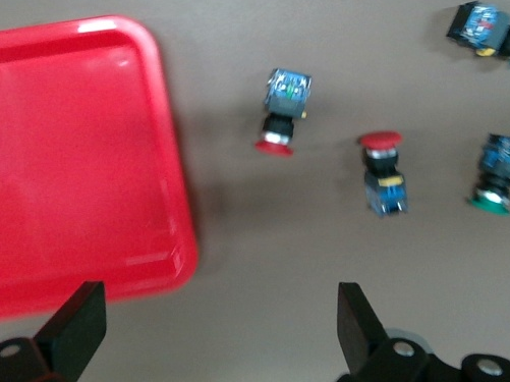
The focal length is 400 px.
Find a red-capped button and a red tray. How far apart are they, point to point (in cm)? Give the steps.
Red-capped button: pixel (383, 140), depth ≈ 38.4 cm
Red tray: pixel (53, 188), depth ≈ 38.9 cm
Difference in the image plane ≈ 32.8 cm
Depth difference = 38.9 - 38.4 = 0.5 cm
Total distance = sqrt(difference in the image plane^2 + depth difference^2) = sqrt(32.8^2 + 0.5^2) = 32.8 cm
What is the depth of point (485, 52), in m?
0.353
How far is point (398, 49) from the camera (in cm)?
38.3
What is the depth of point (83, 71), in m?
0.366
